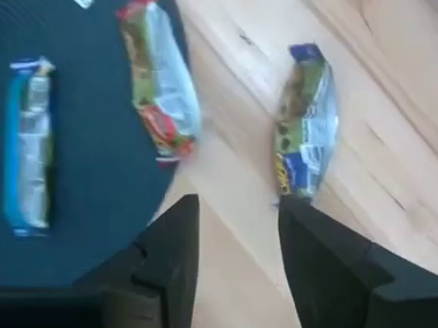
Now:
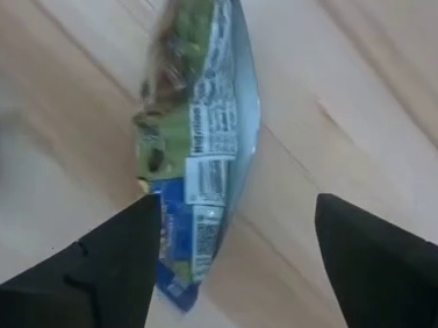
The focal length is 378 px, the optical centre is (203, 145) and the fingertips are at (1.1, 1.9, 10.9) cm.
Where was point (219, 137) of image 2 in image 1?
[316, 135]
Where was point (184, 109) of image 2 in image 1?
[299, 120]
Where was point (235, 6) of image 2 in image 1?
[330, 72]
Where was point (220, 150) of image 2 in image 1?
[317, 142]
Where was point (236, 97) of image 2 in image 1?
[325, 116]
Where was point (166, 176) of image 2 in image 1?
[291, 152]
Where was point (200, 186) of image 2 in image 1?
[309, 156]
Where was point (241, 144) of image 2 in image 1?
[327, 140]
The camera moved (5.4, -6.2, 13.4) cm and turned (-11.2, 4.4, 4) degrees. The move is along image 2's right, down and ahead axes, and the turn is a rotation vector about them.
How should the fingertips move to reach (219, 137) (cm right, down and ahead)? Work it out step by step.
Match in image 1: (316, 135)
Lens distortion: small
Without the rotation = (316, 135) rotated by (11.2, -4.4, -4) degrees = (284, 54)
Parallax in y = 54 − 137 = -83 px
Pixels from centre = 54 − 145 = -91 px
Depth = (focal length × move down − pixels from centre × move ahead) / parallax = (378 × (-6.2) − (-91) × 13.4) / (-83) = (-2343.6 − (-1219.4)) / (-83) = -1124.2 / (-83) = 13.5 cm
Right of the camera = (x − centre x) × depth / focal length = (219 − 203) × 13.5 / 378 = 0.6 cm
Down from the camera = (y − centre y) × depth / focal length = (137 − 145) × 13.5 / 378 = -0.3 cm
From the fingertips = (right, down, depth) − fingertips = (0.6, -0.3, 13.5) − (1.1, 1.9, 10.9) = (-0.5, -2.2, 2.6) cm
Would closing now pinch that exact spot? no
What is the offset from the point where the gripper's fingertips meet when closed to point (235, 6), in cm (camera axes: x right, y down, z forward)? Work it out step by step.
Match in image 1: (330, 72)
Lens distortion: small
Without the rotation = (330, 72) rotated by (11.2, -4.4, -4) degrees = (297, -14)
Parallax in x = 297 − 235 = 62 px
Pixels from centre = 297 − 203 = 94 px
Depth = (focal length × move right − pixels from centre × move ahead) / parallax = (378 × 5.4 − 94 × 13.4) / 62 = (2041.2 − 1259.6) / 62 = 781.6 / 62 = 12.6 cm
Right of the camera = (x − centre x) × depth / focal length = (235 − 203) × 12.6 / 378 = 1.1 cm
Down from the camera = (y − centre y) × depth / focal length = (6 − 145) × 12.6 / 378 = -4.6 cm
From the fingertips = (right, down, depth) − fingertips = (1.1, -4.6, 12.6) − (1.1, 1.9, 10.9) = (0.0, -6.5, 1.7) cm
Would closing now pinch that exact spot? no
